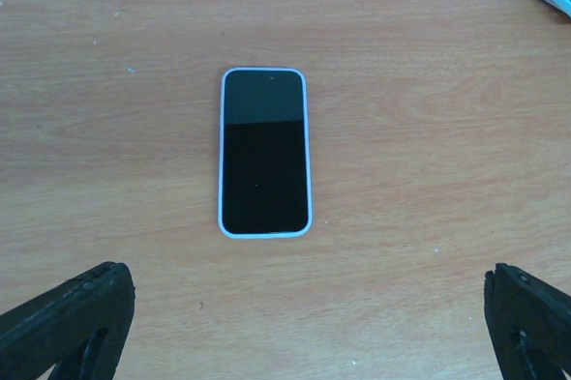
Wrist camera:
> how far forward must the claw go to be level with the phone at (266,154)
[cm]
The phone at (266,154): 21.8 cm.
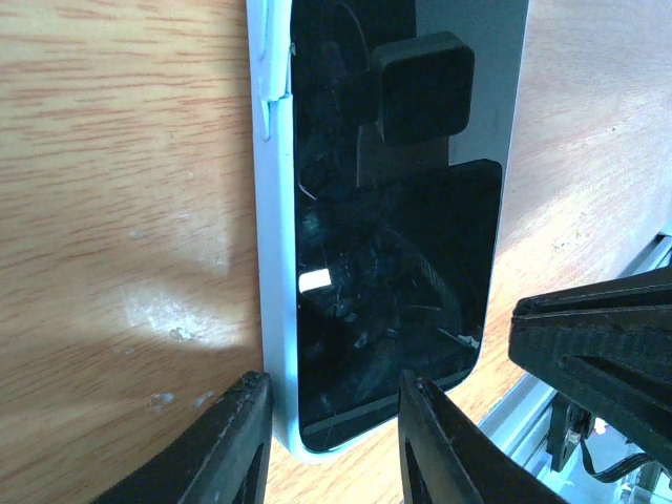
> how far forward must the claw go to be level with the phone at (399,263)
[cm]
The phone at (399,263): 2.3 cm.
